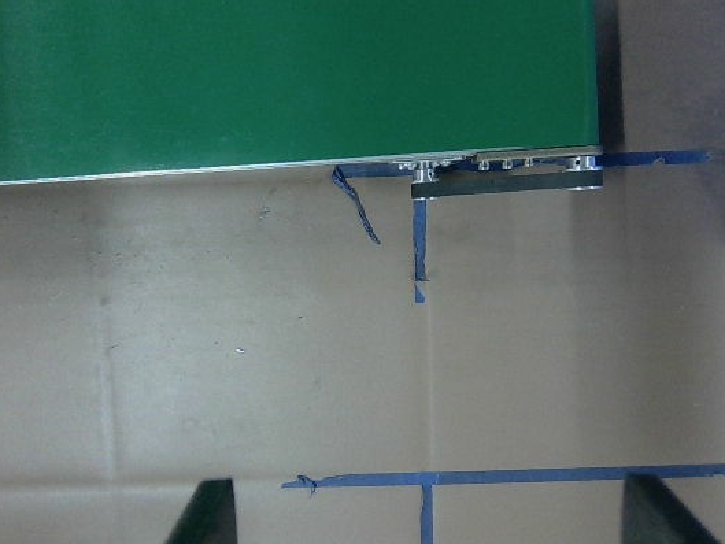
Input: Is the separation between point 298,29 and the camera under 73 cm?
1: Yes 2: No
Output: 1: Yes
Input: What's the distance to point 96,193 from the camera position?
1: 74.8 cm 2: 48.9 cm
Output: 2: 48.9 cm
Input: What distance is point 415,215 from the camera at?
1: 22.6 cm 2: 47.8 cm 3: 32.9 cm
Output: 2: 47.8 cm
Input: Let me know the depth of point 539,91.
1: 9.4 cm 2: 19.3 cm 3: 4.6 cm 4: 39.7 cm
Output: 4: 39.7 cm
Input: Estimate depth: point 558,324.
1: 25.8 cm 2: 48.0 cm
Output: 2: 48.0 cm
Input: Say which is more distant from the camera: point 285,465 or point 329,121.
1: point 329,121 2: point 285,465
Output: 2: point 285,465
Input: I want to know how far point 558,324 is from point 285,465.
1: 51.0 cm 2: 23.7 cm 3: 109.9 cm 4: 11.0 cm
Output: 2: 23.7 cm
